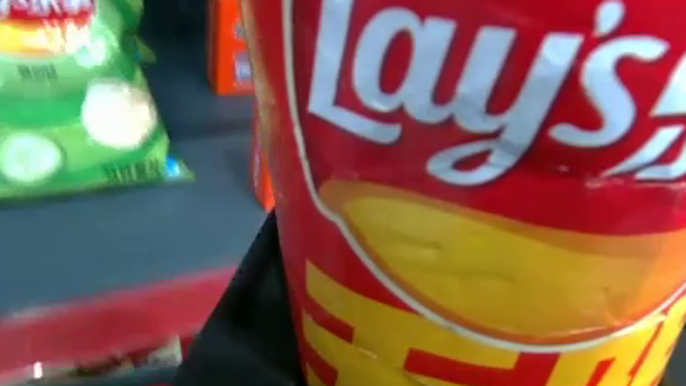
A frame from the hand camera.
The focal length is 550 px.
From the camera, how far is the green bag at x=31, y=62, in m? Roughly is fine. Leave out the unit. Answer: 0.35
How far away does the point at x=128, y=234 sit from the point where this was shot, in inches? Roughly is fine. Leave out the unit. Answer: 16
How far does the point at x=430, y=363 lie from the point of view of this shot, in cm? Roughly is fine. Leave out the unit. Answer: 6
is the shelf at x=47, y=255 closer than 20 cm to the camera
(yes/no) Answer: no
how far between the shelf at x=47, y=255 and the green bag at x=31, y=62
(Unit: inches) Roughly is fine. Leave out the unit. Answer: 5
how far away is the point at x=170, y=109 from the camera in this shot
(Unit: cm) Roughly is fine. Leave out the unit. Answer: 48
